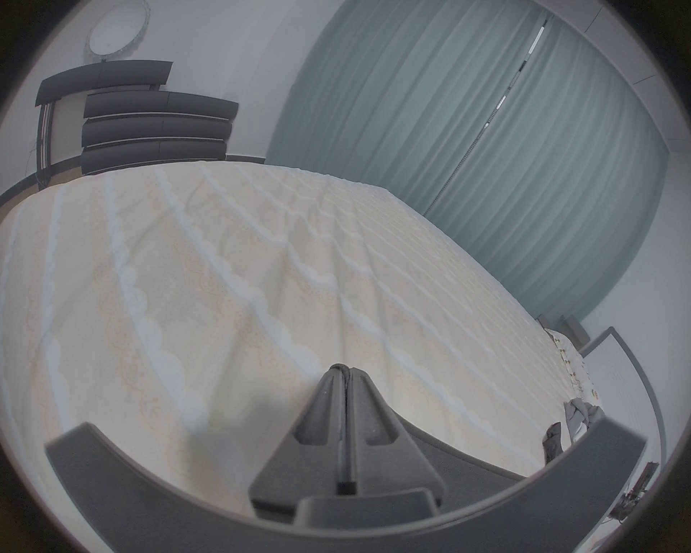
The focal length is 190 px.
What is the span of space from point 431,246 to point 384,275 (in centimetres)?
35.6

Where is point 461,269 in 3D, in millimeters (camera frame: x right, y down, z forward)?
(379, -26, 547)

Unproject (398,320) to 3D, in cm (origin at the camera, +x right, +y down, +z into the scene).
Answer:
(6.2, 5.1, 20.8)

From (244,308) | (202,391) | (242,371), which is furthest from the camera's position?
(244,308)

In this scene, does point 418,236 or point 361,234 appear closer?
point 361,234

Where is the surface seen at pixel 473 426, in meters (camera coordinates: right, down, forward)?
(0.138, 0.160, 0.140)

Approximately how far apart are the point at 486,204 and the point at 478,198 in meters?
0.070

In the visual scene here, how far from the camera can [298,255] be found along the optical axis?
0.210m

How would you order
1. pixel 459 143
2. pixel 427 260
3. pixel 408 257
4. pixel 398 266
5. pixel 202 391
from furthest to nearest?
1. pixel 459 143
2. pixel 427 260
3. pixel 408 257
4. pixel 398 266
5. pixel 202 391

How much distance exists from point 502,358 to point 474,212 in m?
1.162

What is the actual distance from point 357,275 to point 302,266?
0.070m

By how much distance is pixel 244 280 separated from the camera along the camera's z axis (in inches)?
5.91

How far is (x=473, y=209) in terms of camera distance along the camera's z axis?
1073mm

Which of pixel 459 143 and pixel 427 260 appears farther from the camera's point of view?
pixel 459 143

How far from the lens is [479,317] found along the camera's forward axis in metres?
0.344

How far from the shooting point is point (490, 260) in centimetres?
112.6

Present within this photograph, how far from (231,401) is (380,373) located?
113 mm

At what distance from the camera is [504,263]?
1.083 m

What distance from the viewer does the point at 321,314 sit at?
163mm

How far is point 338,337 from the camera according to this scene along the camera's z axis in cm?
15.3

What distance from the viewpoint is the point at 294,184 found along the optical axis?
0.384 meters

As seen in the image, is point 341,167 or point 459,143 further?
point 341,167

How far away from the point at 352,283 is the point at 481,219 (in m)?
1.318
